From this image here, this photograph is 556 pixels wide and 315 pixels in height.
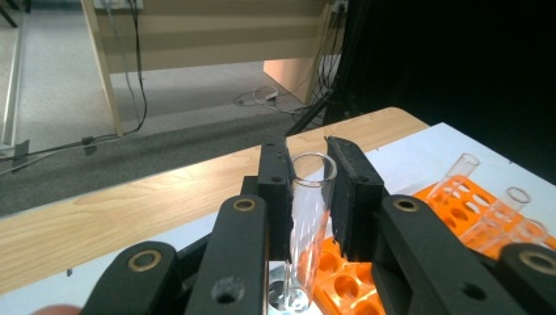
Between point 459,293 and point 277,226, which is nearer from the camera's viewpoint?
point 459,293

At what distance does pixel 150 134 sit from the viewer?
1498mm

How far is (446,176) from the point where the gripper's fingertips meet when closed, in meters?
0.204

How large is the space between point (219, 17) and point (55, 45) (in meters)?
1.729

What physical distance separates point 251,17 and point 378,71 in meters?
0.683

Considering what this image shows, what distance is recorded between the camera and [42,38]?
2.281 metres

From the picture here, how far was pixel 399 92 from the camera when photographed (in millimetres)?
1311

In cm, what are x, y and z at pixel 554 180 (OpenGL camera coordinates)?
(85.8, -7.1, -87.8)

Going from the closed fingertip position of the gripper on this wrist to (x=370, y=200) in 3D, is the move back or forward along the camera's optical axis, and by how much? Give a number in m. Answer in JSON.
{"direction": "back", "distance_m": 0.031}

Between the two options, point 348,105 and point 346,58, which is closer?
point 346,58

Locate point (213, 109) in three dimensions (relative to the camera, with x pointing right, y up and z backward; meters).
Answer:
(-0.399, 0.296, -1.760)

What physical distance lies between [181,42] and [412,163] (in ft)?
4.059

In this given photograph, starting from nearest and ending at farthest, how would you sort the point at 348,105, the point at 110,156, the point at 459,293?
the point at 459,293
the point at 110,156
the point at 348,105

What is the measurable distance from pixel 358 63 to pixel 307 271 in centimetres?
141.2

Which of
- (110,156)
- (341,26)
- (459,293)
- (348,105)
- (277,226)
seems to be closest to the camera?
(459,293)

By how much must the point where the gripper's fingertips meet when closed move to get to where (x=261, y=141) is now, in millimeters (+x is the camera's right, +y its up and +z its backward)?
(-98, 92, -1462)

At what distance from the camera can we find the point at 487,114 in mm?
1006

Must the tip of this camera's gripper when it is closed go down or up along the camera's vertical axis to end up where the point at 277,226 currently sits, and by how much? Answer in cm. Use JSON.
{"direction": "down", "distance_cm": 1.8}

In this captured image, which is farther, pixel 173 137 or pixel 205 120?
pixel 205 120

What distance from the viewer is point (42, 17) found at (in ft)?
8.756

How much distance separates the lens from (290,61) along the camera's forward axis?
1938 mm

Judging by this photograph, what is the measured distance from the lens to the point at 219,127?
1619 millimetres

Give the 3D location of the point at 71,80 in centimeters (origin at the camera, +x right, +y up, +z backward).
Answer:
(-133.6, 49.7, -182.8)

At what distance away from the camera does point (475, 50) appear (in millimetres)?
1004

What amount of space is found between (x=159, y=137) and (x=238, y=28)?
2.262 feet

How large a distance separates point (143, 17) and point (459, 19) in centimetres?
123.1

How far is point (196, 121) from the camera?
164.4 centimetres
